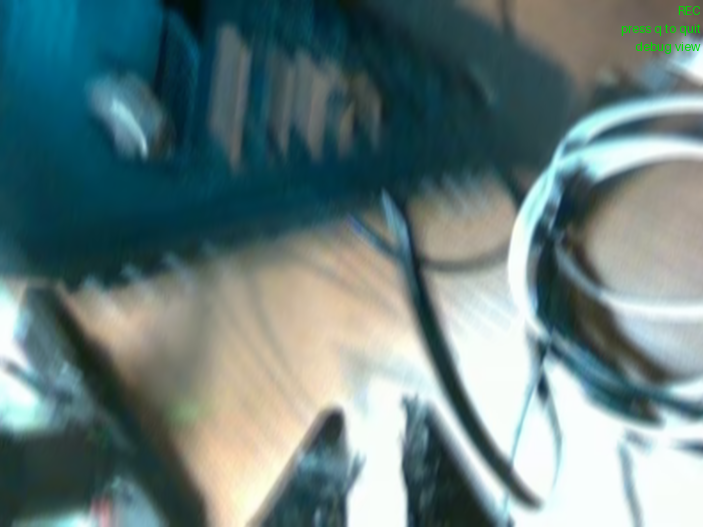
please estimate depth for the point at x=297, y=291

0.358 metres

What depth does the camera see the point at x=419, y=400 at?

0.295 metres

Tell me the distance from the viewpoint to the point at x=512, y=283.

0.261 metres

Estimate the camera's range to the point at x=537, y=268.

0.253 metres

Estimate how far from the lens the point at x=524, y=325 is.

0.261 metres

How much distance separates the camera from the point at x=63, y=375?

0.489 metres

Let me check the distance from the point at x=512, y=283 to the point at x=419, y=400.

0.080 metres

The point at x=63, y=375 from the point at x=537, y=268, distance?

0.412 metres

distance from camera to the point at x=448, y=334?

0.288 metres

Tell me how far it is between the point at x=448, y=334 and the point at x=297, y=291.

0.109 metres

